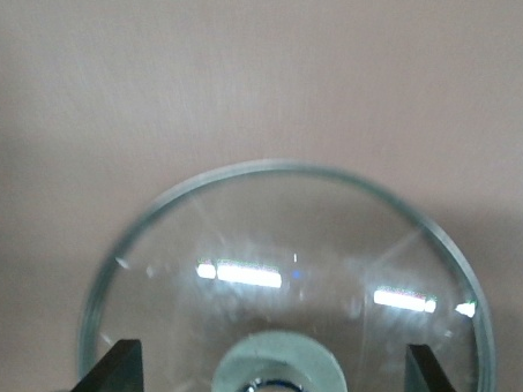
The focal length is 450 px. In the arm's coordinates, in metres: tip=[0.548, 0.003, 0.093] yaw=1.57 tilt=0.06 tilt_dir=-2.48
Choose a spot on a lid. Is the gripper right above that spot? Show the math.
Lid: at (274, 285)
Going straight down, the gripper lands at: (291, 299)
Gap right in the picture ≈ -0.010 m
Gap up in the picture ≈ 0.009 m
Picture right, in the arm's axes = (cos(yaw), sin(yaw)) = (cos(1.57), sin(1.57)) = (0.001, 1.000)
Picture up, in the arm's axes = (-sin(yaw), cos(yaw)) = (-1.000, 0.001)
Move = gap right · picture right + gap up · picture up = -0.010 · (0.001, 1.000) + 0.009 · (-1.000, 0.001) = (-0.009, -0.010) m
New position = tip + move = (0.548, 0.003) + (-0.009, -0.010) = (0.539, -0.007) m
Length of the move = √((-0.009)² + (-0.010)²) = 0.013 m
Lined up (within 0.02 m)? 0.013 < 0.02, so yes
